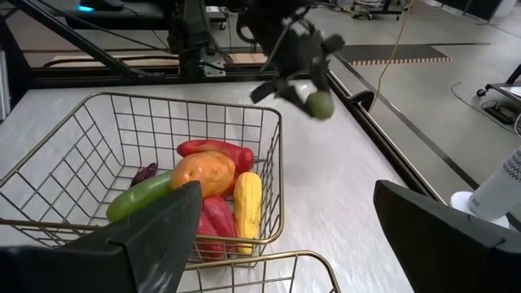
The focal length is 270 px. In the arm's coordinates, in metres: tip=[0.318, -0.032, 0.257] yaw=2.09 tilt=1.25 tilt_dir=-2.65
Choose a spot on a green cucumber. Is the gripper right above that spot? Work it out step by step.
Green cucumber: at (140, 196)
Where the gripper would land: below the image
Offset right in the image ≈ -0.155 m
Offset up in the image ≈ 0.150 m
Image right, in the arm's axes = (cos(yaw), sin(yaw)) = (cos(2.09), sin(2.09)) = (-0.496, 0.868)
Image up, in the arm's axes = (-sin(yaw), cos(yaw)) = (-0.868, -0.496)
Move = offset right × image right + offset up × image up = -0.155 × (-0.496, 0.868) + 0.150 × (-0.868, -0.496) = (-0.053, -0.209) m
New position = tip + move = (0.318, -0.032) + (-0.053, -0.209) = (0.265, -0.241) m
Distance to move = √((-0.053)² + (-0.209)²) = 0.216 m
Lined up (within 0.02 m)? 0.216 ≥ 0.02, so no
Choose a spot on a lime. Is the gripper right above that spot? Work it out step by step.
Lime: at (320, 103)
Where the gripper would land: below the image
Offset right in the image ≈ 0.091 m
Offset up in the image ≈ 0.315 m
Image right, in the arm's axes = (cos(yaw), sin(yaw)) = (cos(2.09), sin(2.09)) = (-0.496, 0.868)
Image up, in the arm's axes = (-sin(yaw), cos(yaw)) = (-0.868, -0.496)
Move = offset right × image right + offset up × image up = 0.091 × (-0.496, 0.868) + 0.315 × (-0.868, -0.496) = (-0.319, -0.077) m
New position = tip + move = (0.318, -0.032) + (-0.319, -0.077) = (-0.001, -0.109) m
Distance to move = √((-0.319)² + (-0.077)²) = 0.328 m
Lined up (within 0.02 m)? 0.328 ≥ 0.02, so no
